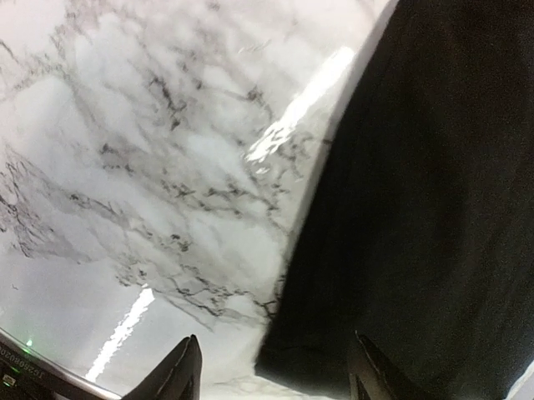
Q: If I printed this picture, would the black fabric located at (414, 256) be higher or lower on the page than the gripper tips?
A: higher
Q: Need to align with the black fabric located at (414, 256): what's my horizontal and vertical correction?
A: right 7.0 cm, up 1.1 cm
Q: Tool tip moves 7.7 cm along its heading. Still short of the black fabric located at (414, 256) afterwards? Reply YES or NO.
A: NO
